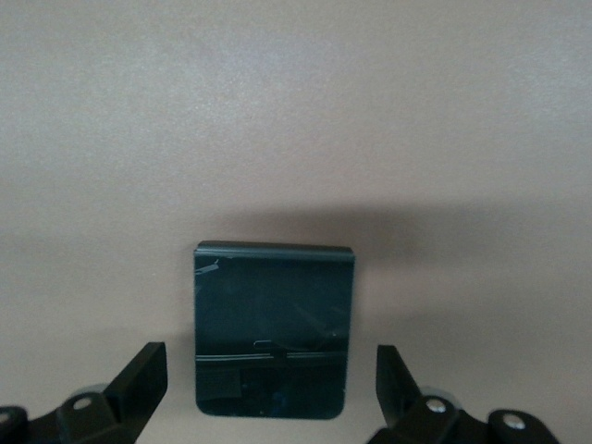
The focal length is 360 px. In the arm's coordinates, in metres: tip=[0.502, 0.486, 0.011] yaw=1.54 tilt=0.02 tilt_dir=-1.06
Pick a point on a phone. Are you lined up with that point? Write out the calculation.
Phone: at (275, 329)
Spot straight below the gripper: (275, 351)
Offset right in the image ≈ 0.000 m
Offset up in the image ≈ 0.010 m
Image right, in the arm's axes = (cos(yaw), sin(yaw)) = (cos(1.54), sin(1.54)) = (0.031, 1.000)
Image up, in the arm's axes = (-sin(yaw), cos(yaw)) = (-1.000, 0.031)
Move = offset right × image right + offset up × image up = 0.000 × (0.031, 1.000) + 0.010 × (-1.000, 0.031) = (-0.010, 0.000) m
New position = tip + move = (0.502, 0.486) + (-0.010, 0.000) = (0.492, 0.486) m
Length of the move = √((-0.010)² + 0.000²) = 0.010 m
Lined up (within 0.02 m)? 0.010 < 0.02, so yes
